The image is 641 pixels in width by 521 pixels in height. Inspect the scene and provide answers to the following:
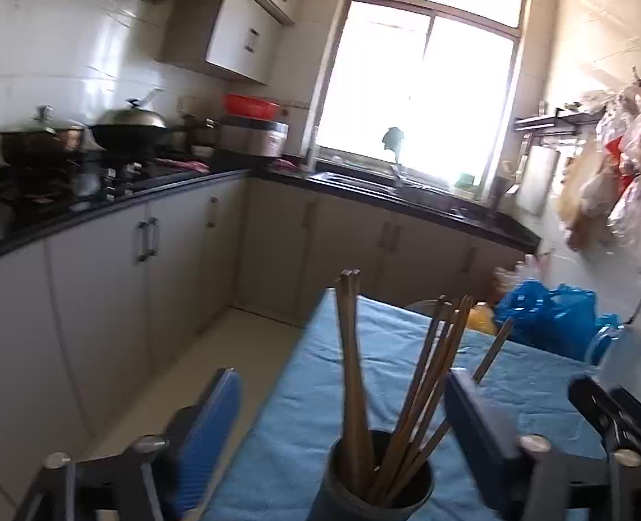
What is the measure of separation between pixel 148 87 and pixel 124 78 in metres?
0.17

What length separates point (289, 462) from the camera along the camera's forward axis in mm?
300

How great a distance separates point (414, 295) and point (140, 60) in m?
1.73

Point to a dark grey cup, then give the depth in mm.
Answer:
(366, 508), 178 mm

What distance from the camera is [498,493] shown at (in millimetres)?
64

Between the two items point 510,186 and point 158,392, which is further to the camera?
point 510,186

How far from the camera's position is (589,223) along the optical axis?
3.056 ft

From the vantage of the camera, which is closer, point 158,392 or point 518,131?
point 158,392

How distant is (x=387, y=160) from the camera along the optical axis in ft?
6.74

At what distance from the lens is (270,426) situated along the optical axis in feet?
1.11

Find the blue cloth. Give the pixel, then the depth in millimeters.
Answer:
[531,402], 458 millimeters

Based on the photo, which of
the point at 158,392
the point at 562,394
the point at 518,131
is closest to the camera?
the point at 562,394

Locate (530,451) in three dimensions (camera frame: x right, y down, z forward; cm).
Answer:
(5.4, 4.9, 6.8)

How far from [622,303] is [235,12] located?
6.333 ft

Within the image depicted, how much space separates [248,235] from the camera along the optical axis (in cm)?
173.3

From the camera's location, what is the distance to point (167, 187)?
3.301 ft

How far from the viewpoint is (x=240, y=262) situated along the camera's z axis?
5.876 feet

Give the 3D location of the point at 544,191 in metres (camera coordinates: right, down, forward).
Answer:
(1.080, -0.356, 1.403)

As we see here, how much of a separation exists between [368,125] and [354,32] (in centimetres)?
66.0
